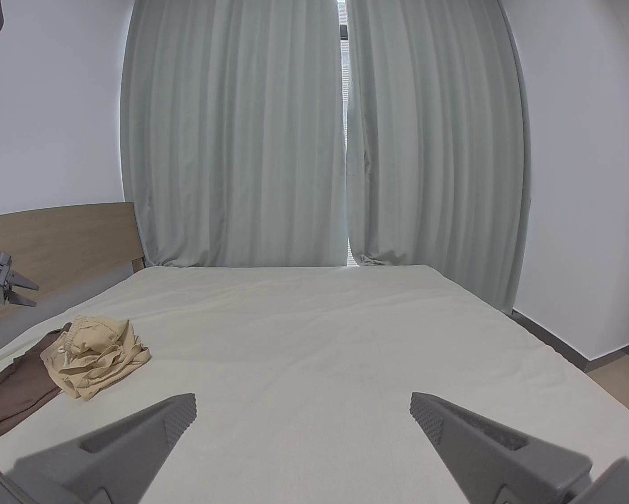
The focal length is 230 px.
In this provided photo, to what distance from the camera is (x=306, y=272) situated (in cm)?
132.7

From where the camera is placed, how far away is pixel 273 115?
128.2 centimetres

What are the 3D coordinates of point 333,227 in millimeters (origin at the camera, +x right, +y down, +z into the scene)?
(114, -152, 1429)

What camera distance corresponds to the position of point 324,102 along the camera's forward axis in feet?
4.190

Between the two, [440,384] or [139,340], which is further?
[139,340]

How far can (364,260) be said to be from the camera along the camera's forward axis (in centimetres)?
147.5

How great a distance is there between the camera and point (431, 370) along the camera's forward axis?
477 millimetres

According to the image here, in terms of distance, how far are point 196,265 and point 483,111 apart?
7.158ft

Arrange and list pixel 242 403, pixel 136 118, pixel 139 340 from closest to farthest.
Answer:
pixel 242 403
pixel 139 340
pixel 136 118

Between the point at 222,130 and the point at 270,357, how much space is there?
1.362m

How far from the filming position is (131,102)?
1.159 metres

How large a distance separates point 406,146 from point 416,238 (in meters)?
0.577

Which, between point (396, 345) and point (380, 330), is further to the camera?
point (380, 330)

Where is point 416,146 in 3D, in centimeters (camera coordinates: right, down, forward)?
(61.8, -64.5, 130.5)

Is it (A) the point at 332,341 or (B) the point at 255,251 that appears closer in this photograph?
(A) the point at 332,341

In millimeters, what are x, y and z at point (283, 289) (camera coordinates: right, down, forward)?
(-140, 169, 1036)

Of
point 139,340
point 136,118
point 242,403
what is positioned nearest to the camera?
point 242,403

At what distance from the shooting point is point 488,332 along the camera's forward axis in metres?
0.628

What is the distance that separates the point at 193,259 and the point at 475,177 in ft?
6.333

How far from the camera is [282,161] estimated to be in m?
1.352

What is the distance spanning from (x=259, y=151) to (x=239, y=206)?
0.358 meters

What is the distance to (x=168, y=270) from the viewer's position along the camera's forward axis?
135.1cm

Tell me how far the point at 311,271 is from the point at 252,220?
493 millimetres
